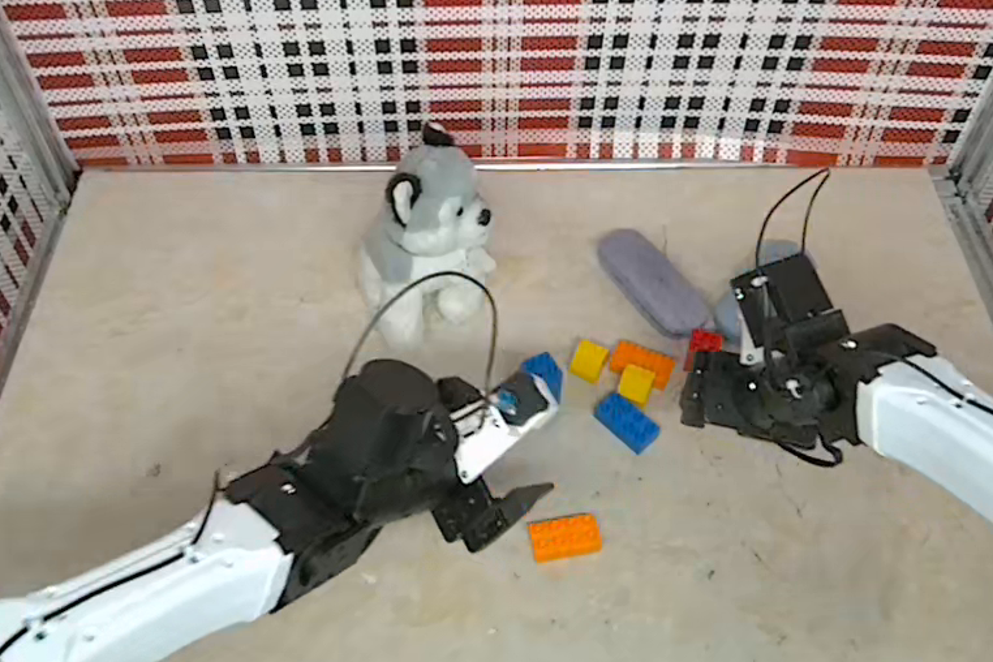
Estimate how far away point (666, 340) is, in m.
1.059
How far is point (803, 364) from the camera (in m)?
0.671
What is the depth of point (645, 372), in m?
1.016
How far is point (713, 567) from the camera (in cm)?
90.5
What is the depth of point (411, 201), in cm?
93.6
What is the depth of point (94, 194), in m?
1.243
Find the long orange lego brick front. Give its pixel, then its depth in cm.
(554, 537), 90.6 cm
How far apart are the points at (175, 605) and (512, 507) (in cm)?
28.6
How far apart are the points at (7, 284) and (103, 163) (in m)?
0.205
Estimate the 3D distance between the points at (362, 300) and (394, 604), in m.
0.350
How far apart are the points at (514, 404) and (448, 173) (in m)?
0.327
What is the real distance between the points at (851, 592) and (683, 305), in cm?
33.4
